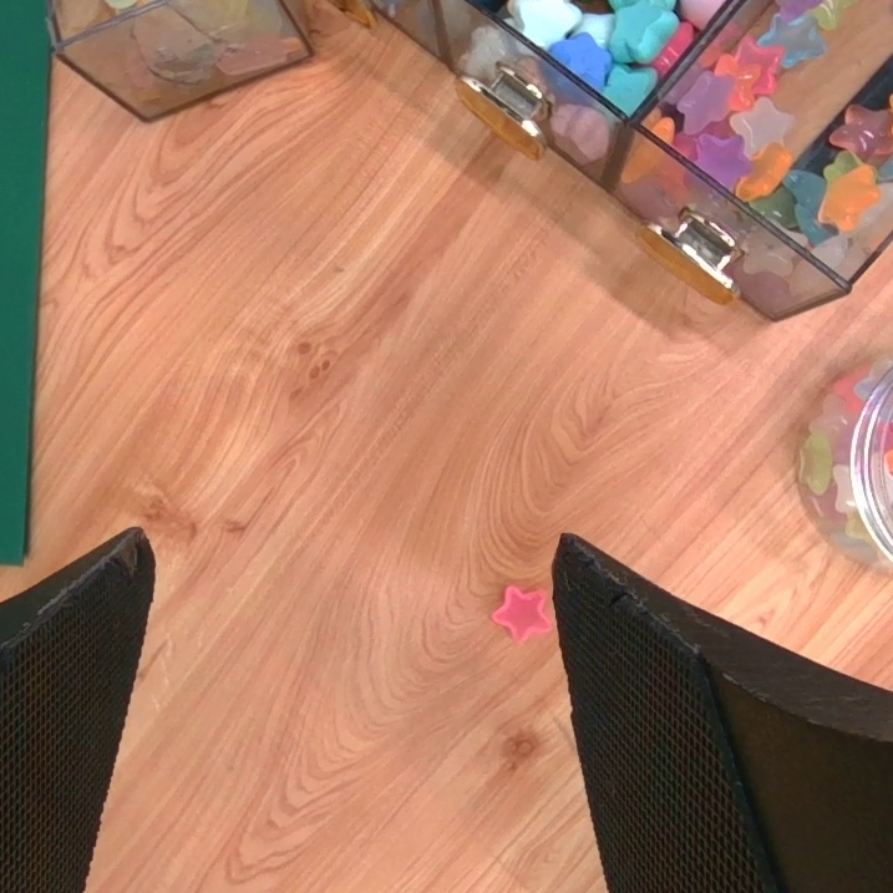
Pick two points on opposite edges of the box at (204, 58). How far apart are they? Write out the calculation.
True span ≈ 9.5 cm
Edge pixels: (60, 58), (305, 58)
Span in the image = 305 - 60 = 245 px
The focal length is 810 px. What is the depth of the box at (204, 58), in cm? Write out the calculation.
Distance from the camera = focal length * true span / span in the image = 810 * 9.5 / 245 = 31.4 cm
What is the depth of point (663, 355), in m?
0.30
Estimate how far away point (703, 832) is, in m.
0.09
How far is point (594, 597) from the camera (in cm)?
12.4
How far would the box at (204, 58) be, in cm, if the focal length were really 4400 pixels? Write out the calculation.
Distance from the camera = focal length * true span / span in the image = 4400 * 9.5 / 245 = 170.6 cm
